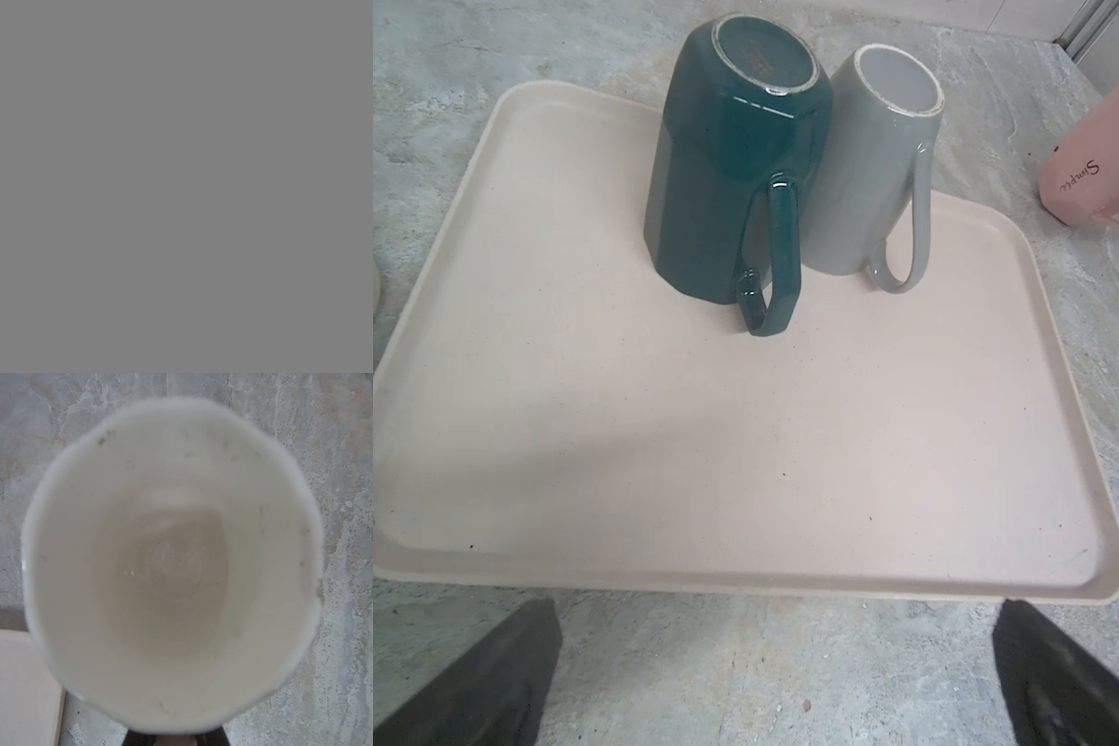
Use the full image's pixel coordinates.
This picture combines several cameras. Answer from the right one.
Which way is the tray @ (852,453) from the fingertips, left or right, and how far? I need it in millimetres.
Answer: right: 44 millimetres
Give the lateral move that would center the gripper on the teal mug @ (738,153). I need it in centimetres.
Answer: left: 1.3 centimetres
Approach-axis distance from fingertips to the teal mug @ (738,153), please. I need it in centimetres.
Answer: about 14.5 centimetres
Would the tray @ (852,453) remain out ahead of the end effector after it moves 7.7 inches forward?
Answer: nope
